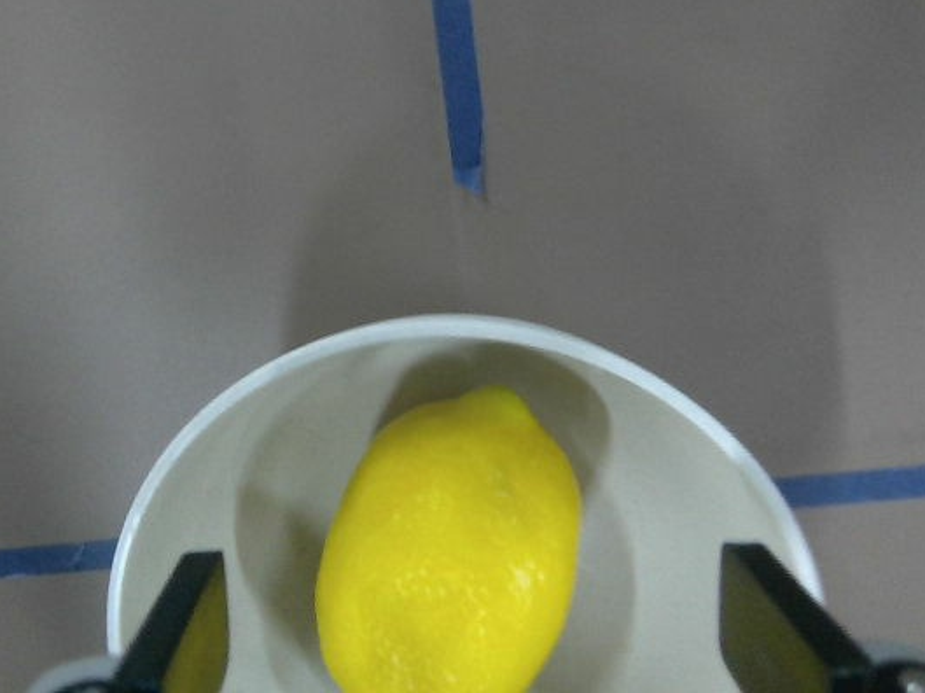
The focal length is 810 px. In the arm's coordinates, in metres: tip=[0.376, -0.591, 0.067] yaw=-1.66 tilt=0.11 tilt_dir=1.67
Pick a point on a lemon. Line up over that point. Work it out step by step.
Lemon: at (445, 588)
Spot straight below the gripper: (471, 520)
Gap right in the image ≈ -0.006 m
Gap up in the image ≈ -0.015 m
Image right, in the arm's axes = (cos(yaw), sin(yaw)) = (cos(-1.66), sin(-1.66)) = (-0.089, -0.996)
Image up, in the arm's axes = (-sin(yaw), cos(yaw)) = (0.996, -0.089)
Move = gap right * image right + gap up * image up = -0.006 * (-0.089, -0.996) + (-0.015) * (0.996, -0.089) = (-0.014, 0.007) m
Target = tip + move = (0.376, -0.591) + (-0.014, 0.007) = (0.362, -0.584) m
Distance to move = sqrt((-0.014)^2 + 0.007^2) = 0.016 m
Lined up to begin with (within 0.02 m)? 0.016 < 0.02, so yes
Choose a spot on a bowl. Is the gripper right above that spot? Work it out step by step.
Bowl: at (250, 478)
Spot straight below the gripper: (471, 520)
Gap right in the image ≈ -0.061 m
Gap up in the image ≈ -0.005 m, ignoring height (the point only appears above the landing spot because of the viewpoint)
Image right, in the arm's axes = (cos(yaw), sin(yaw)) = (cos(-1.66), sin(-1.66)) = (-0.089, -0.996)
Image up, in the arm's axes = (-sin(yaw), cos(yaw)) = (0.996, -0.089)
Move = gap right * image right + gap up * image up = -0.061 * (-0.089, -0.996) + (-0.005) * (0.996, -0.089) = (0.000, 0.061) m
Target = tip + move = (0.376, -0.591) + (0.000, 0.061) = (0.376, -0.530) m
Distance to move = sqrt(0.000^2 + 0.061^2) = 0.061 m
Lined up (within 0.02 m)? 0.061 >= 0.02, so no
